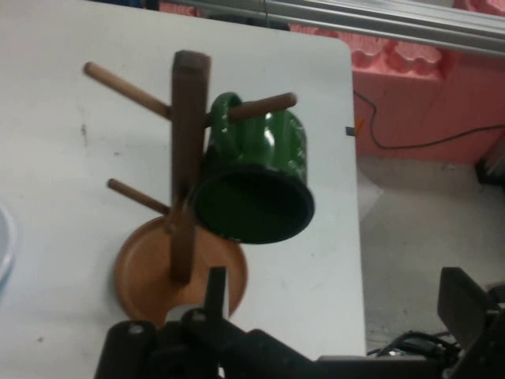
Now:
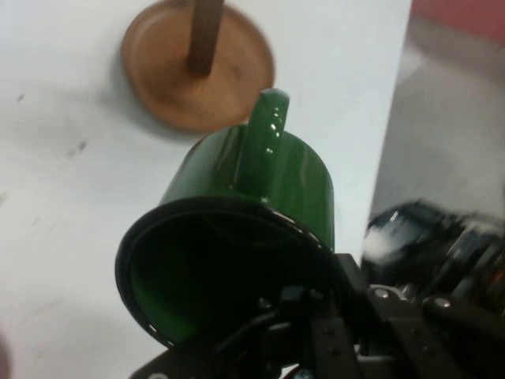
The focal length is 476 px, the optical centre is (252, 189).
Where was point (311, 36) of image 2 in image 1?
hidden
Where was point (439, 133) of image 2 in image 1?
[411, 255]
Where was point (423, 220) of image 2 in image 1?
[418, 350]
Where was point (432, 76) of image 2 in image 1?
[390, 204]
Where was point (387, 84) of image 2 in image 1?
[348, 253]
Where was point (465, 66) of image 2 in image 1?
[418, 190]
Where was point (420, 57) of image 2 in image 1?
[376, 190]
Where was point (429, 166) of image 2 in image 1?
[411, 290]
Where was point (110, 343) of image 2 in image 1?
out of view
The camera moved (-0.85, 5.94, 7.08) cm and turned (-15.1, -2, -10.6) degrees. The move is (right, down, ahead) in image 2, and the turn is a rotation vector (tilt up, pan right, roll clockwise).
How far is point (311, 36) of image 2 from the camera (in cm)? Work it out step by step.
Same point in image 1: hidden, so can't triangulate
Depth by eye ≈ 51.8 cm
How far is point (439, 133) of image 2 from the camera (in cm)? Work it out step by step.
Same point in image 1: (411, 255)
Lens distortion: small
Corrected for the turn = (411, 255) rotated by (15.1, 2, 10.6) degrees = (425, 159)
Shift in y = 159 - 133 = 26 px
Pixels from centre = 159 - 189 = -30 px
Depth = (focal length · move down - pixels from centre · move ahead) / shift = (476 · 5.94 - (-30) · 7.08) / 26 = (2827.44 - (-212.4)) / 26 = 3039.84 / 26 = 116.9 cm
